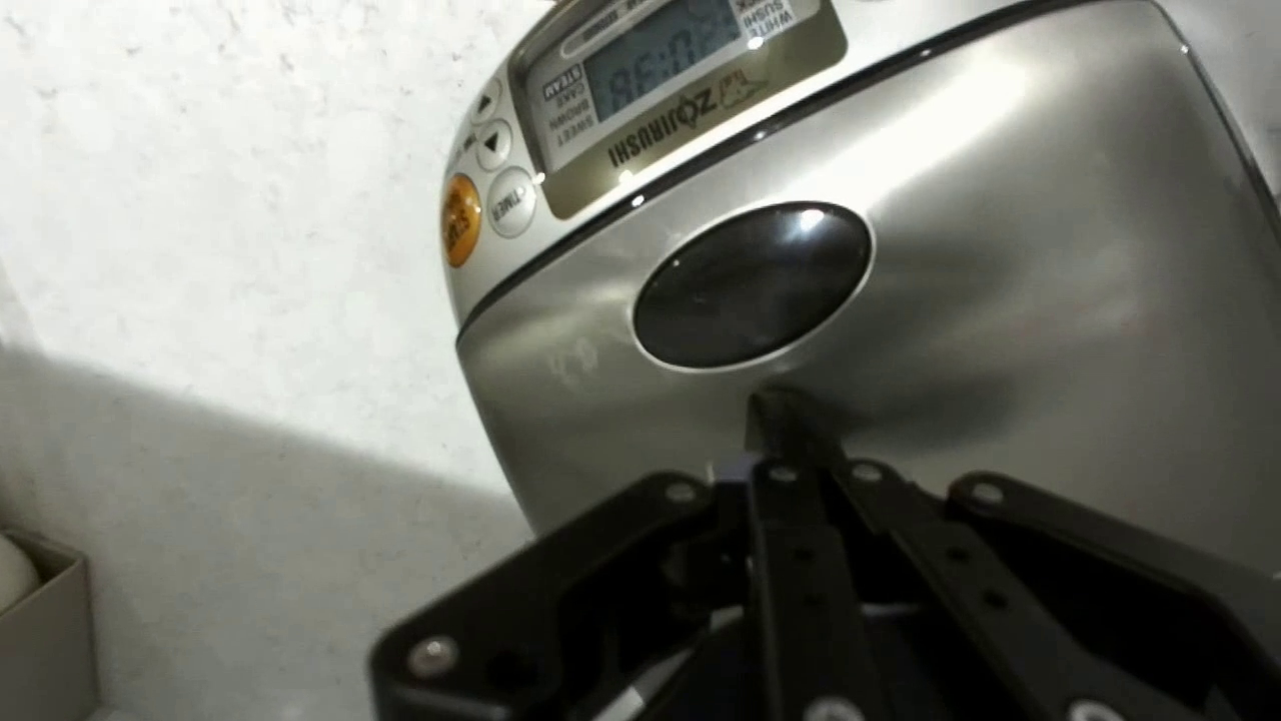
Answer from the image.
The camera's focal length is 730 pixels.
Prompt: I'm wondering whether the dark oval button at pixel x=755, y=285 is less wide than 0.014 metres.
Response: no

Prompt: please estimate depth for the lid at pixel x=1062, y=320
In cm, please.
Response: 16.1

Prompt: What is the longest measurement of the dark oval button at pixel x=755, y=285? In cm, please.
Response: 6.1

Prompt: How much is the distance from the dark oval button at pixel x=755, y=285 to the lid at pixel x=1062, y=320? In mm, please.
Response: 67

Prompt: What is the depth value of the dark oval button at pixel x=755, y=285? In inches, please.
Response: 6.9

